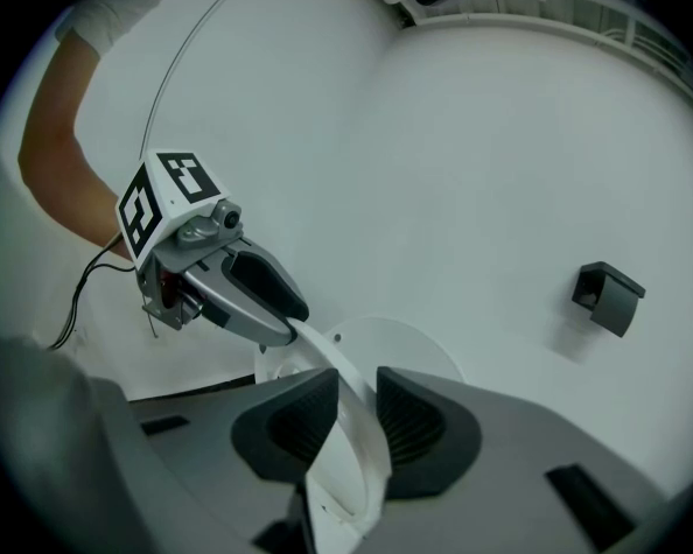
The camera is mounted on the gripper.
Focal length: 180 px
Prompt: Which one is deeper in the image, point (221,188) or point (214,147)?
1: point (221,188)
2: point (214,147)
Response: 2: point (214,147)

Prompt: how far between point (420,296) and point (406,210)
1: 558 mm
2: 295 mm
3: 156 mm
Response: 2: 295 mm

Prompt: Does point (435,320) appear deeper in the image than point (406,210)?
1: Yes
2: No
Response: 2: No

